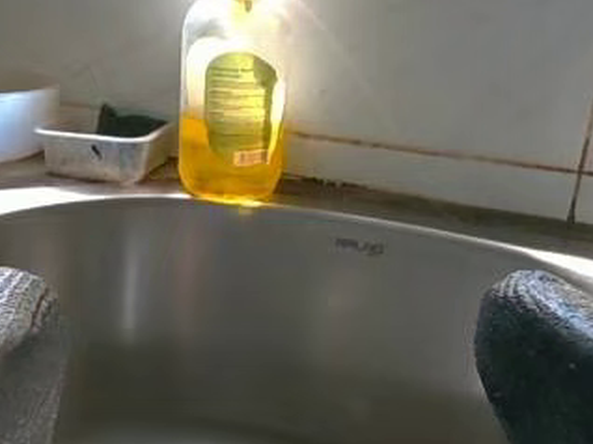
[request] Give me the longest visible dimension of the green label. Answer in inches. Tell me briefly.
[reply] around 2.7 in
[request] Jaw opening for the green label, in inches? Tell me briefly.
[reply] Looks like 1.6 in.
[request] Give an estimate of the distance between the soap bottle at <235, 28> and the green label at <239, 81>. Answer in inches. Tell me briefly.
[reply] Around 1.2 in.
